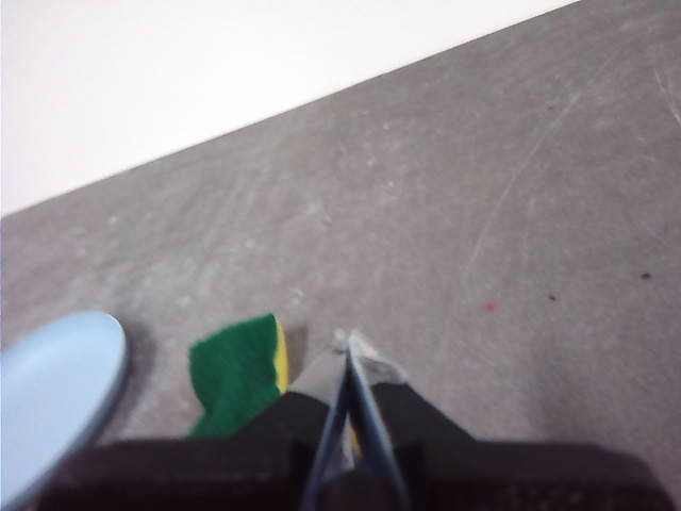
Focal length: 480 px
Is the point at <4, 235> more distant from the camera than 60 inches? True or false?
=> false
Relative to the camera, is the point at <286, 141> farther off than the point at <411, 163>? True or false?
=> true
Compared with the point at <268, 187>, is the point at <295, 128> closer to the camera? True or false?
=> false
Please give distance of the point at <411, 163> from the point at <286, 141>. Use inches.
=> 9.8 inches
Estimate the distance between the camera and the point at <345, 75>. Use inches.
=> 29.0 inches
The point at <359, 86> closer than 70 inches to the lens? True or false?
=> true
What is the Euclidean distance between the point at <4, 235> and the point at <295, 128> (inches)?
=> 22.3 inches
